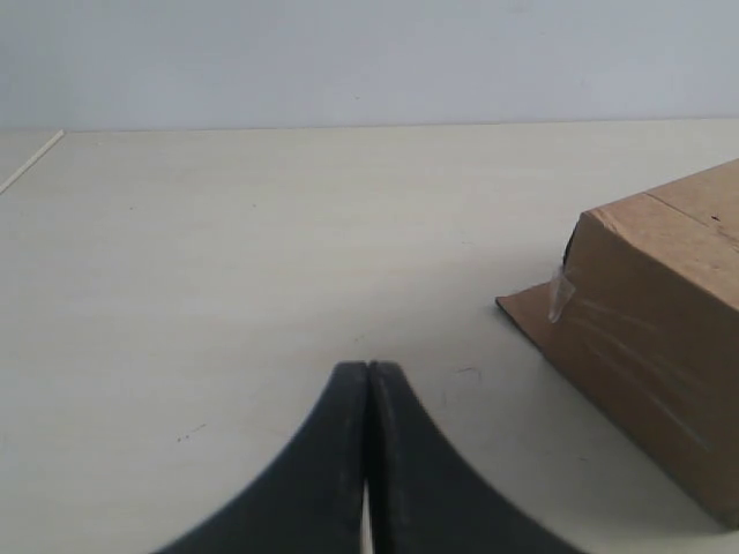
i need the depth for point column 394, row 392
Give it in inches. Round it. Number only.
4
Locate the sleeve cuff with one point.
Can't see any sleeve cuff
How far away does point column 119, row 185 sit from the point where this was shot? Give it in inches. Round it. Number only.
22
